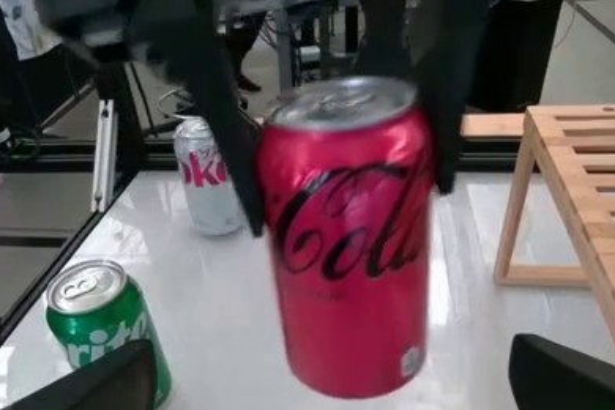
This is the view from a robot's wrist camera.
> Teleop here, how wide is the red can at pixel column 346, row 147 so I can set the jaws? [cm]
5.5 cm
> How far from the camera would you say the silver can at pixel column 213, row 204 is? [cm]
57.4 cm
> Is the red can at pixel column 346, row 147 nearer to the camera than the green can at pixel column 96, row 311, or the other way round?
the red can
